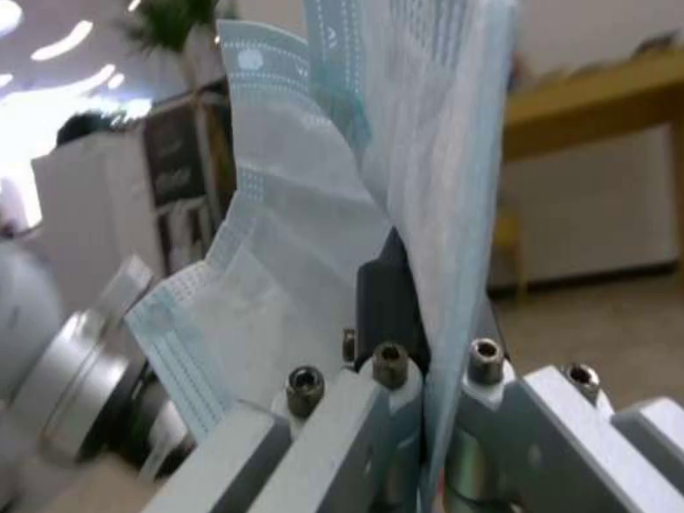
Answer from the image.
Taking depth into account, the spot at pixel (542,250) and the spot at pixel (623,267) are 0.40 meters apart.
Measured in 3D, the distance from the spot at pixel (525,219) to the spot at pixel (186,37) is 2.63 meters.
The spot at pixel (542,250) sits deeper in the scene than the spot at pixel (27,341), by 1.86 meters.
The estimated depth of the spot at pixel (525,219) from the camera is 2.24 meters.
